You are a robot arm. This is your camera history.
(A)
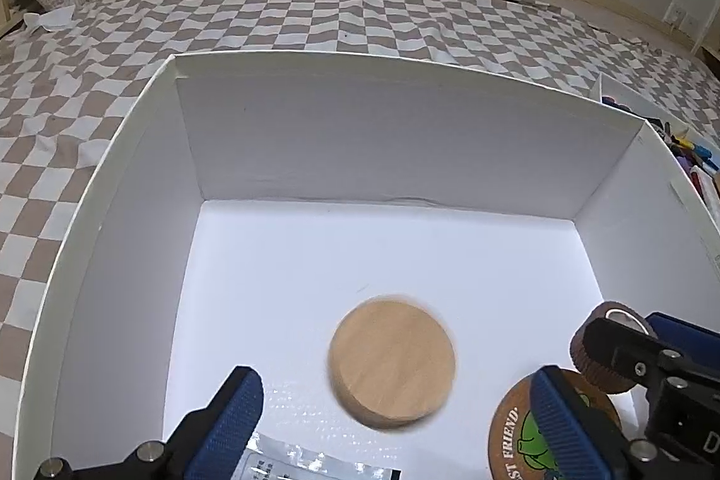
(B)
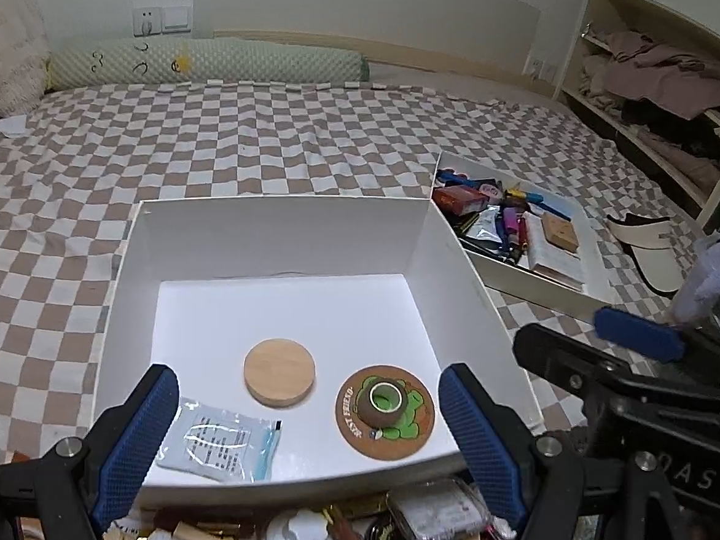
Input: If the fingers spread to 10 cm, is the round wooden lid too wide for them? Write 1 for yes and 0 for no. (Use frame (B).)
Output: 0
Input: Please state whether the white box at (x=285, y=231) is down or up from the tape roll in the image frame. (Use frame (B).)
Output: up
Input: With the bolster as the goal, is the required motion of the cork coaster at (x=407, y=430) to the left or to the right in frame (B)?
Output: left
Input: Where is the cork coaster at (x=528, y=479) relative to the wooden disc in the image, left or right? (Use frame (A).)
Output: right
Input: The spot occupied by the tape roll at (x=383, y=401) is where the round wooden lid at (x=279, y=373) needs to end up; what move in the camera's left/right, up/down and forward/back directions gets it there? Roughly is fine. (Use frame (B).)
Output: right by 10 cm; down by 2 cm; back by 1 cm
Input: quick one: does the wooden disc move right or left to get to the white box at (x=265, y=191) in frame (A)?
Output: left
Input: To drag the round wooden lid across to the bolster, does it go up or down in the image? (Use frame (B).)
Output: up
